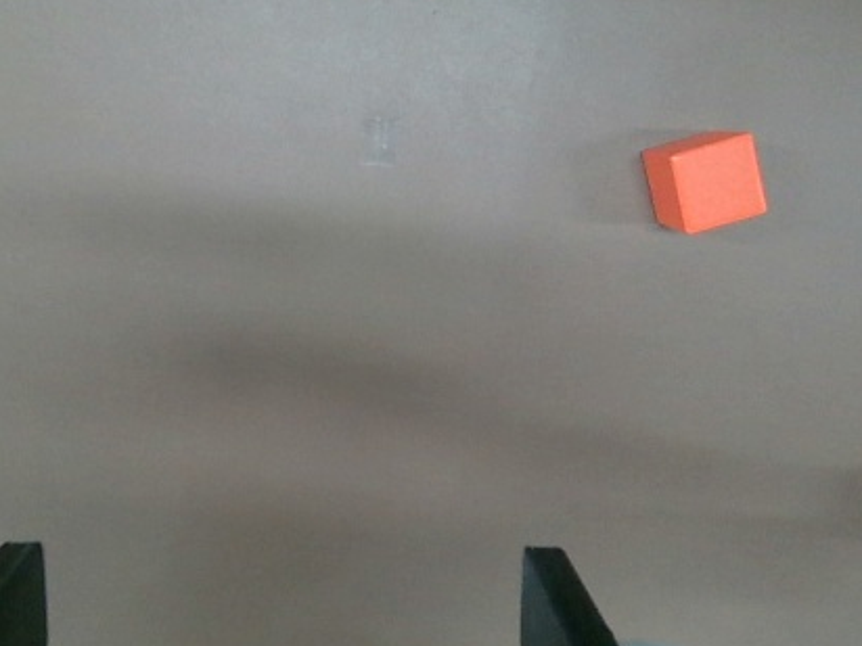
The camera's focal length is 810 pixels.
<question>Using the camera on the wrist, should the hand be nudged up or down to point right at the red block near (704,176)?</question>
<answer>up</answer>
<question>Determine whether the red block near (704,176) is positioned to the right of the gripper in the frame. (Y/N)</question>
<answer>Y</answer>
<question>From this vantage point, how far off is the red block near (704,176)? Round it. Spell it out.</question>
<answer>nineteen inches</answer>
